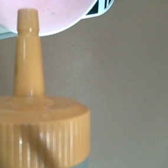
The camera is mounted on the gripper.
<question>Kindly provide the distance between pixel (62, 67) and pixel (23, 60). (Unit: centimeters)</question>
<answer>My estimate is 21.5 cm.</answer>
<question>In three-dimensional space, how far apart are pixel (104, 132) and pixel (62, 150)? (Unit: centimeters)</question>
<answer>37.6 cm or so.</answer>
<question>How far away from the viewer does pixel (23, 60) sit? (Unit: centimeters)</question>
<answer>I'd estimate 9.9 cm.</answer>
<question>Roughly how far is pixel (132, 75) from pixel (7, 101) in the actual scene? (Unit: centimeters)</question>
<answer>~30.0 cm</answer>
